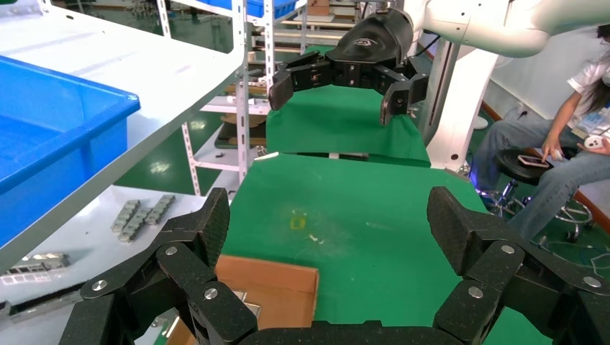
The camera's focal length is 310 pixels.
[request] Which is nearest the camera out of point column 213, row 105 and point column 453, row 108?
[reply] point column 213, row 105
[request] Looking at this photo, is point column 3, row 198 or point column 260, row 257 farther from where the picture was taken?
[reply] point column 260, row 257
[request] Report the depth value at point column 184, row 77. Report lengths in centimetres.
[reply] roughly 57.5 cm
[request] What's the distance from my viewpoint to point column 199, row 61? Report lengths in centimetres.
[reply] roughly 65.9 cm
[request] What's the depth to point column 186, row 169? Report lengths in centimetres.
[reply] roughly 226.2 cm
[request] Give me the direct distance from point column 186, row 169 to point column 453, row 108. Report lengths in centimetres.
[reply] roughly 180.5 cm
